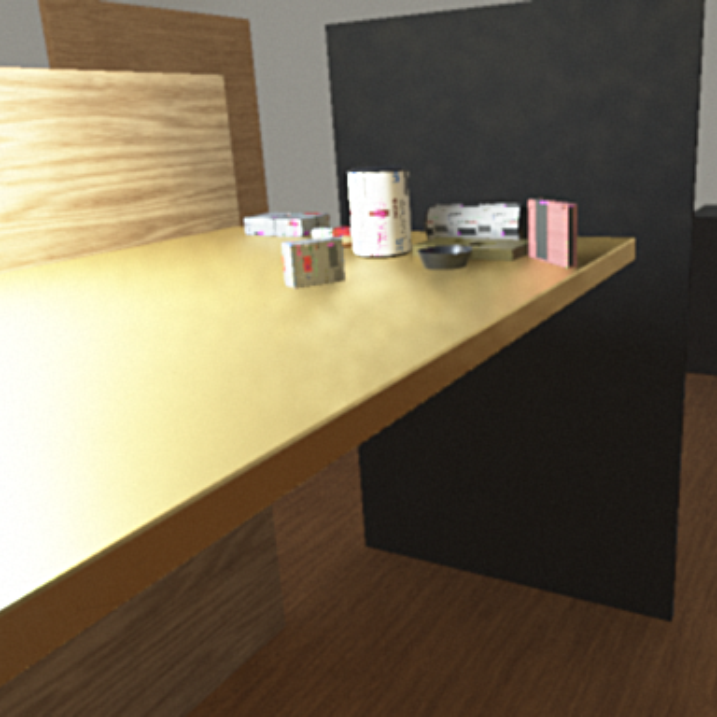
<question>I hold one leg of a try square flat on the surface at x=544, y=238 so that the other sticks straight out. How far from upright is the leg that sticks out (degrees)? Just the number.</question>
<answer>90</answer>
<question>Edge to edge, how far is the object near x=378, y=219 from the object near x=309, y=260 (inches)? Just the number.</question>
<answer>5</answer>
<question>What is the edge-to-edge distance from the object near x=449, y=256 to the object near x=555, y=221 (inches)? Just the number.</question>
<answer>3</answer>
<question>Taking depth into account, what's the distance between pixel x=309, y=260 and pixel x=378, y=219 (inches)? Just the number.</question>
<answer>7</answer>
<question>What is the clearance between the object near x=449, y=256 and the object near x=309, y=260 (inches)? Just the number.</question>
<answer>4</answer>
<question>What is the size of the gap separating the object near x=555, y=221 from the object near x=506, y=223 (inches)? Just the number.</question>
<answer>3</answer>
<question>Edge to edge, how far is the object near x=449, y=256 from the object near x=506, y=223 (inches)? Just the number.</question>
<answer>4</answer>
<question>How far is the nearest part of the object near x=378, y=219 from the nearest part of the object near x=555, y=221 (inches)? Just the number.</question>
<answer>6</answer>
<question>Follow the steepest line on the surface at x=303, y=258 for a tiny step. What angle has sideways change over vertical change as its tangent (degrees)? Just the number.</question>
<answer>0</answer>
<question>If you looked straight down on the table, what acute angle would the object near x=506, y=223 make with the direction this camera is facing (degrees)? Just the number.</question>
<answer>65</answer>
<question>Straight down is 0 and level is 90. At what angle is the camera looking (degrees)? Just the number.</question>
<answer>73</answer>
